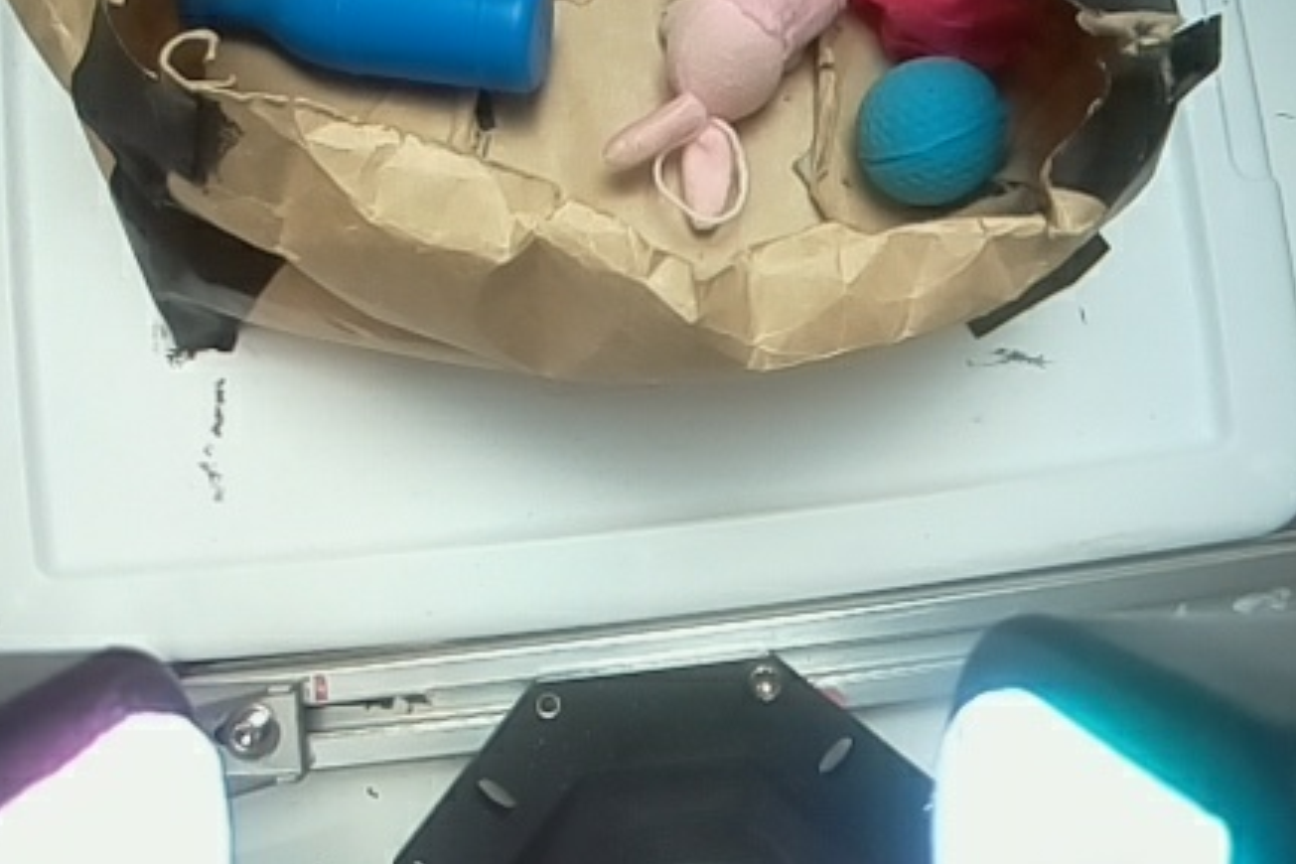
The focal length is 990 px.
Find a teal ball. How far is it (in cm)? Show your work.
Pixel: (931, 129)
Edge pixels: (856, 132), (1008, 132)
Size in the image = 1008 - 856 = 152 px
Physical size ≈ 3.9 cm
Depth = focal length * physical size / size in the image = 990 * 3.9 / 152 = 25.4 cm
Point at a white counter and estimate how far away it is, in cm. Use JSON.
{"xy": [630, 481], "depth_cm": 28.0}
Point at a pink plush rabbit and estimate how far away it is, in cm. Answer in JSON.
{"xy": [740, 19], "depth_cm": 26.2}
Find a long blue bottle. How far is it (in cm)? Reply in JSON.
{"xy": [370, 19], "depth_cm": 26.9}
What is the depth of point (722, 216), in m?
0.277
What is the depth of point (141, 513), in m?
0.285
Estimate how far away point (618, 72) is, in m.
0.292
